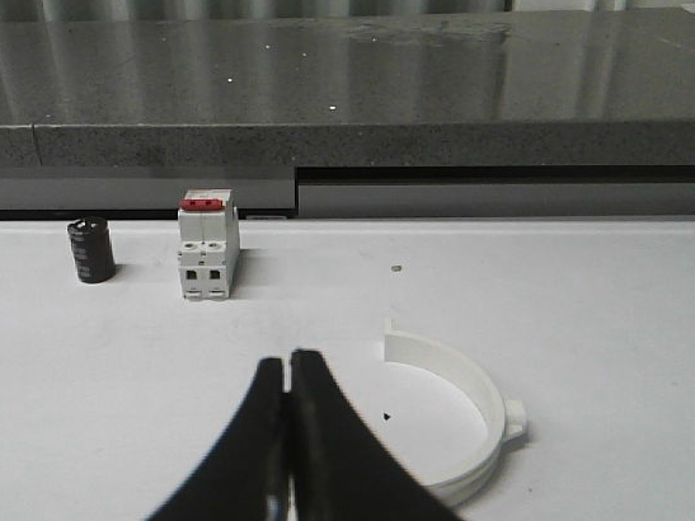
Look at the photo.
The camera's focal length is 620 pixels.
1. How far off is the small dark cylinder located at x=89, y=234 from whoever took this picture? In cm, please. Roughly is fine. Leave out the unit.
48
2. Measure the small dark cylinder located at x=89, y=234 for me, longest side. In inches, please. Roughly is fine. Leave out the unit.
2
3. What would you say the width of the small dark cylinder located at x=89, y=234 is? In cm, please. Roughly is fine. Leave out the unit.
3
